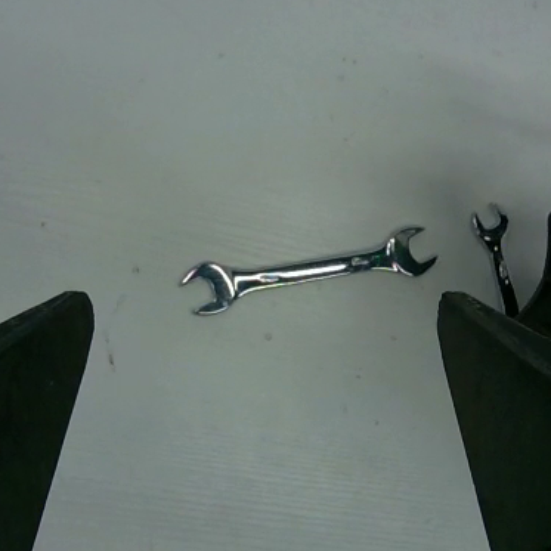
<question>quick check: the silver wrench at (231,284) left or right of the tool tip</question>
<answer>left</answer>
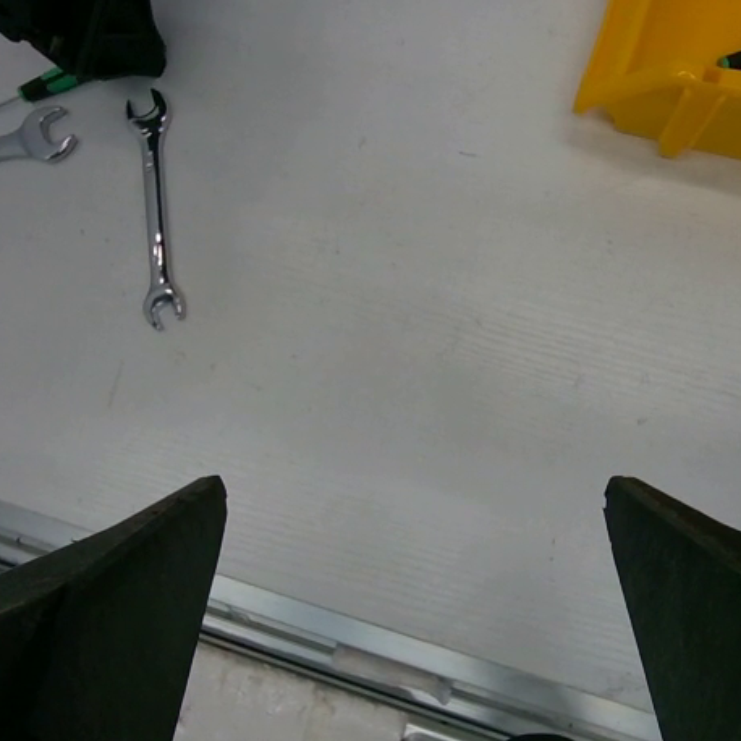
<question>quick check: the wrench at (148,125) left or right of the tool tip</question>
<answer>left</answer>
